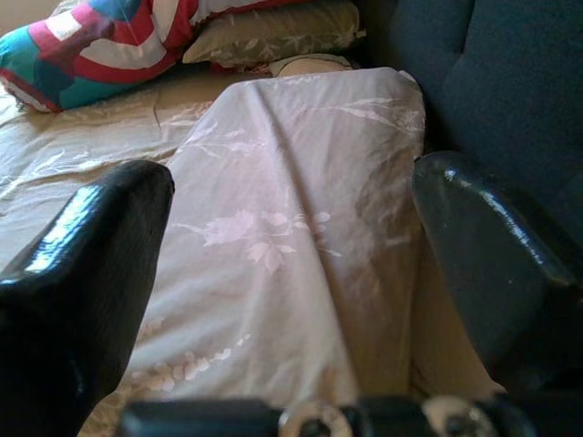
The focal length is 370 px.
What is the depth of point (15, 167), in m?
0.755
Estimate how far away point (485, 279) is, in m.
0.071
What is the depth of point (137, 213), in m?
0.075
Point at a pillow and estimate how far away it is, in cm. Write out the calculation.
Location: (268, 35)
Edges: (188, 48), (358, 21)
Size in pixels = sqrt((358 - 188)**2 + (48 - 21)**2) = 172 px
Real size ~ 38.6 cm
Depth = focal length * real size / size in pixels = 370 * 38.6 / 172 = 83.0 cm
